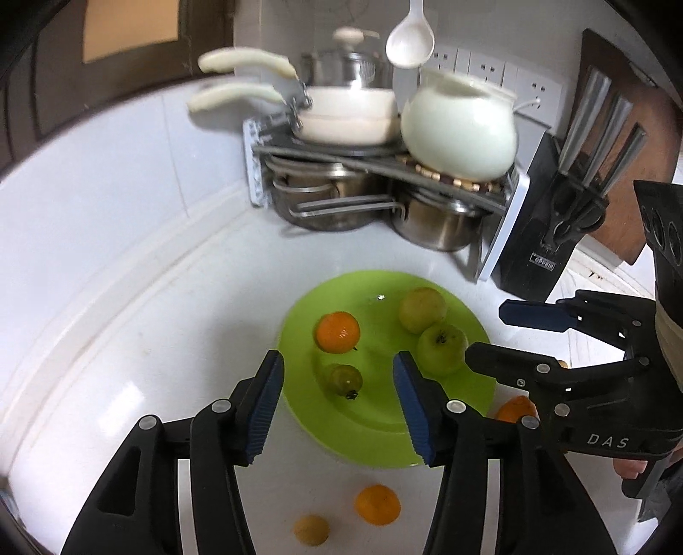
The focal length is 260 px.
Q: What is the depth value of the point at 446,177? Answer in mm. Return JSON.
A: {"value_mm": 271}
Q: Which would the camera see as farther away: the point at 217,187 or the point at 247,374? Return JSON.
A: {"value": "point at 217,187"}
Q: how far apart the point at 217,187 and the point at 446,177
Answer in mm. Return JSON.
A: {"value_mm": 341}
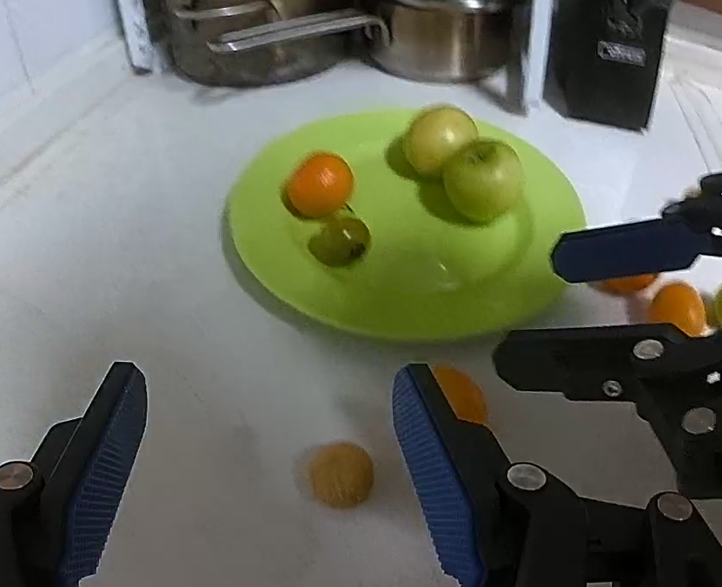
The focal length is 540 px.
Q: What is the depth value of the point at 318,439? Answer in mm. Return JSON.
A: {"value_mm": 233}
Q: Which would the camera see as farther away: the point at 640,354 or the point at 3,405? Return JSON.
A: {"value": "point at 3,405"}
Q: how far apart the point at 318,439 and the point at 316,278
Answer in mm. Return JSON.
A: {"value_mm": 88}
